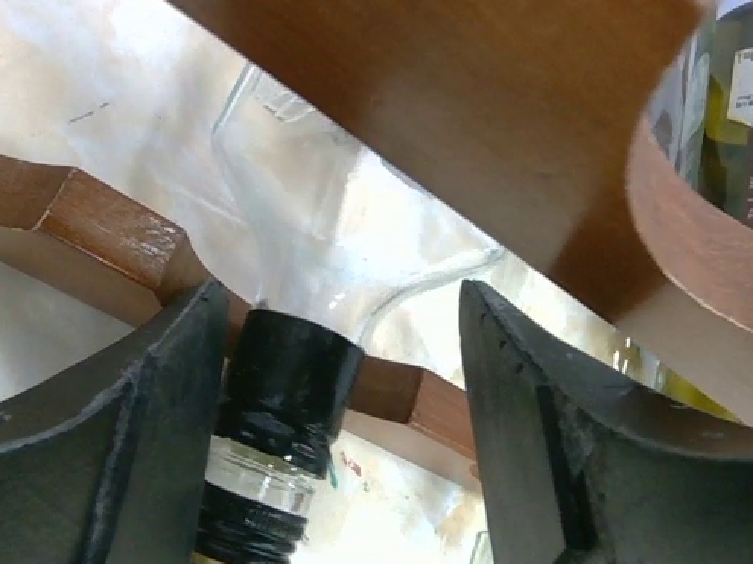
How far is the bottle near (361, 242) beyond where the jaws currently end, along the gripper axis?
Approximately 0.051 m.
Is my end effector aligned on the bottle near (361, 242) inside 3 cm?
no
